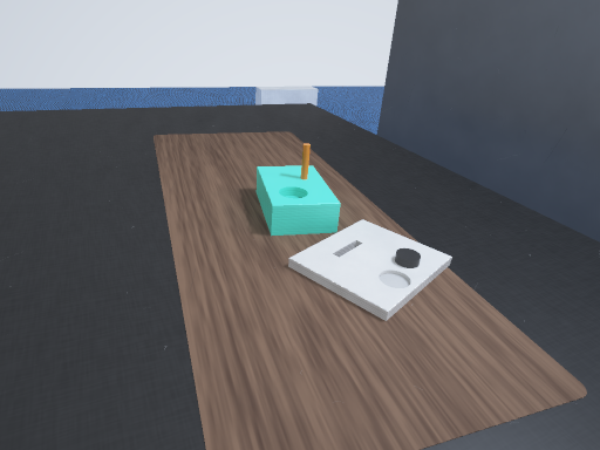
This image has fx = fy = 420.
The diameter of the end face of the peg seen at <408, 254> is 22 mm.
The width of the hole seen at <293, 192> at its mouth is 30 mm.
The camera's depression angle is 27 deg.
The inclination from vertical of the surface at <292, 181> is 89 deg.
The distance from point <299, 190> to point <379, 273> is 139 mm.
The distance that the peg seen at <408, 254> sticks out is 8 mm.
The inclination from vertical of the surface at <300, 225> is 0 deg.
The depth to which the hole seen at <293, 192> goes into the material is 10 mm.
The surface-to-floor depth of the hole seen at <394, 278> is 4 mm.
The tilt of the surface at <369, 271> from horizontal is 0 deg.
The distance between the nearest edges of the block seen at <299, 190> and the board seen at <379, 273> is 10 mm.
